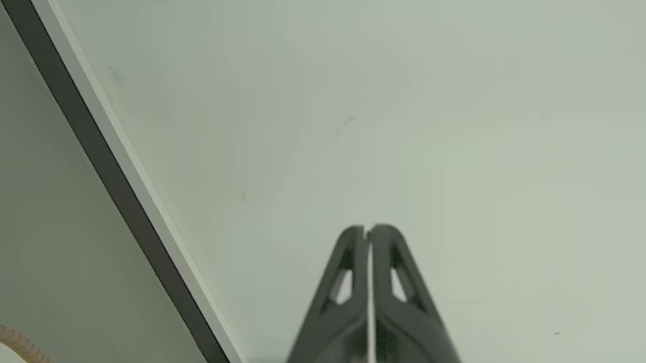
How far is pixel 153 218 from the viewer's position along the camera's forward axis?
0.728 metres

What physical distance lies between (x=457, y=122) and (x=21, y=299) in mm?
555

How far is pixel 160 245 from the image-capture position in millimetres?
759

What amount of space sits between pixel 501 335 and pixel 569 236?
20.2 cm

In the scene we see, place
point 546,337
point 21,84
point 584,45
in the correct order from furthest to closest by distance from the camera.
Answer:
point 546,337 > point 21,84 > point 584,45

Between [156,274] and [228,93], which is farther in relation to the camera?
[156,274]

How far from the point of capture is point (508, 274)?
673 mm

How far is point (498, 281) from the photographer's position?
68.3cm

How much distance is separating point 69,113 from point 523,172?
24.19 inches

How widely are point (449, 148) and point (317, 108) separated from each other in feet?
0.578

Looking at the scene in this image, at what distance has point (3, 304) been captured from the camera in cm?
54.0

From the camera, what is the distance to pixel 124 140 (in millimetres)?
686

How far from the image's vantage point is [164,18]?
0.598m

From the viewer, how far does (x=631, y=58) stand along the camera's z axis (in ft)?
1.689

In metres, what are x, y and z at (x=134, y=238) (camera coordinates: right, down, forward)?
(-0.289, 0.089, 0.756)

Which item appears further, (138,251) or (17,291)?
(138,251)

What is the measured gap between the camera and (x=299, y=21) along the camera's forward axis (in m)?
0.569

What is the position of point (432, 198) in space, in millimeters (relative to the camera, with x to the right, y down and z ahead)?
(150, 23, 642)

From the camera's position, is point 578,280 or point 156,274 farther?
point 156,274

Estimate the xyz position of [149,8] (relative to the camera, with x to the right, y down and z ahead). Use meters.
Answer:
(-0.207, -0.209, 0.597)

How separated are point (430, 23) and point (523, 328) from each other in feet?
1.580

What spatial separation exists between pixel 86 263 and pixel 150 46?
302mm

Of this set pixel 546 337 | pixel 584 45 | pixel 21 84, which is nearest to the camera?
pixel 584 45
